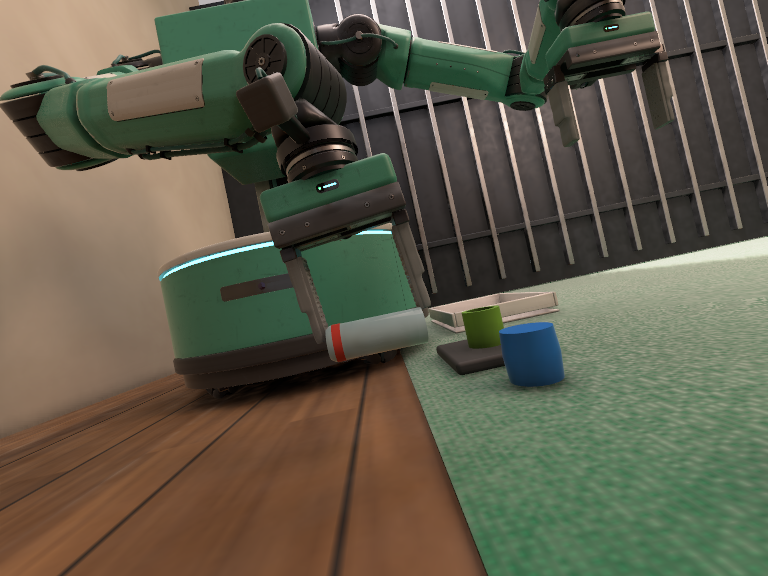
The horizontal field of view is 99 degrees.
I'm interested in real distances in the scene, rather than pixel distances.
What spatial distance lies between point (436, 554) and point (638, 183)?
8.278ft

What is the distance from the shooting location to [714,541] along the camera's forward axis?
0.132 metres

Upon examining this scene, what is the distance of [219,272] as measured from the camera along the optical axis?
0.525 metres

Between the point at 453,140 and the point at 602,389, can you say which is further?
the point at 453,140

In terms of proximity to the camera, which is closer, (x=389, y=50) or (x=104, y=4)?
(x=389, y=50)

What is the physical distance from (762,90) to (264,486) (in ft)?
10.938

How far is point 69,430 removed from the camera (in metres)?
0.627

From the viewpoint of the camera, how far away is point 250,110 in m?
0.190

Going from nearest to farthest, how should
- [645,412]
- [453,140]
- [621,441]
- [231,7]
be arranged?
[621,441], [645,412], [231,7], [453,140]

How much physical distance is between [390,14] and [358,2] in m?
0.210

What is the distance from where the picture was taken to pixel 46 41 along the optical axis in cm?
101.3

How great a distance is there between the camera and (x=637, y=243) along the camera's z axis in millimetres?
1947

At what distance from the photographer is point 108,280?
41.63 inches

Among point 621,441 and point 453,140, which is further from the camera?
point 453,140

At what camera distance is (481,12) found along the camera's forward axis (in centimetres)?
197.1

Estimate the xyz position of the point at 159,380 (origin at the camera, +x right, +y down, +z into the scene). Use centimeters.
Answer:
(-79.3, 32.7, 114.9)

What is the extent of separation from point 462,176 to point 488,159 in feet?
0.631

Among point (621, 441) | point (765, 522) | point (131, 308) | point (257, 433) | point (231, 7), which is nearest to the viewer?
point (765, 522)

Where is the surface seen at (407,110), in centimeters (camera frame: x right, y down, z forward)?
(14.3, -107.8, 197.5)

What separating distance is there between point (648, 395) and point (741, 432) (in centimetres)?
7.1

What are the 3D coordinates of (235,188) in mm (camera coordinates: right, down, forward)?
(-987, -661, 2161)

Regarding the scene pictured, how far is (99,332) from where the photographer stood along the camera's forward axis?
98.4 centimetres

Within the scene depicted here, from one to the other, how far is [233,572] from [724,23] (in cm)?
334.1
